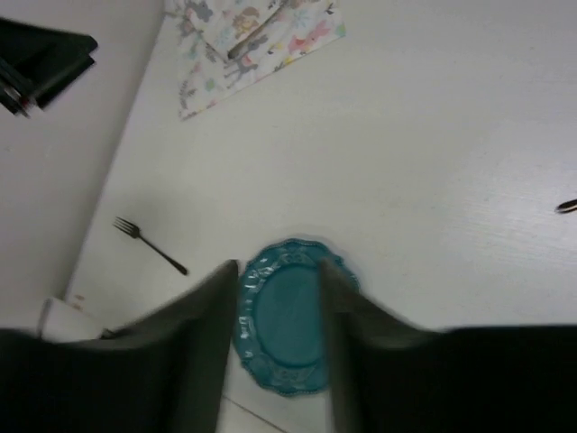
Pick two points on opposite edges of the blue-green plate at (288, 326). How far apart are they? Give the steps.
Real size ≈ 20.6 cm
Edges: (265, 389), (313, 240)
Size in the image = √((313 - 265)² + (389 - 240)²) = 157 px
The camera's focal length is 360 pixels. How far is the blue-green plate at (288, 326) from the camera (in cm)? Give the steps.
Depth = focal length · real size / size in the image = 360 · 20.6 / 157 = 47.2 cm
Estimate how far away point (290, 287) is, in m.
0.502
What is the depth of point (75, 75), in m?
0.393
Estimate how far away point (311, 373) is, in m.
0.450
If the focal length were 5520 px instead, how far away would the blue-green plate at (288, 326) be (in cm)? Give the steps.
Depth = focal length · real size / size in the image = 5520 · 20.6 / 157 = 724.3 cm
